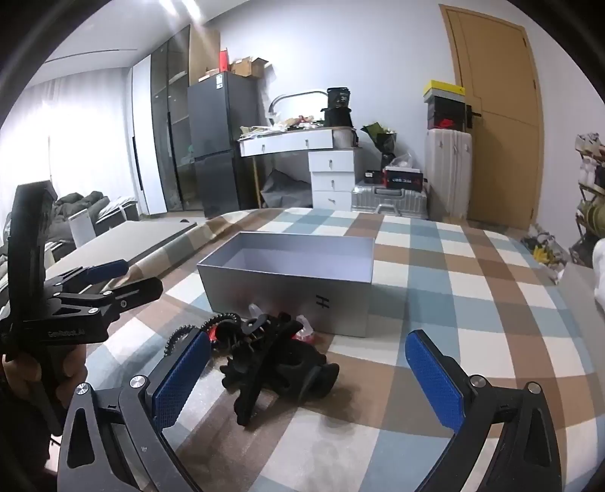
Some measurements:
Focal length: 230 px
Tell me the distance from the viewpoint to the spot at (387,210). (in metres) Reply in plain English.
In camera coordinates, the spot at (387,210) has a depth of 1.33 metres.
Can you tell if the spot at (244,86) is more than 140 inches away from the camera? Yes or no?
no
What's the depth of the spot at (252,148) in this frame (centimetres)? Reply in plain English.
The distance from the camera to the spot at (252,148) is 172 centimetres.
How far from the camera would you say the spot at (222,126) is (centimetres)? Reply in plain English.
The distance from the camera to the spot at (222,126) is 166 centimetres.
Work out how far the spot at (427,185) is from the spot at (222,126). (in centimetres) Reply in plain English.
Measured in 3D, the distance from the spot at (427,185) to the spot at (222,126) is 170 centimetres.
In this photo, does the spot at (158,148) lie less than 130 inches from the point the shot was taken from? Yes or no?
yes
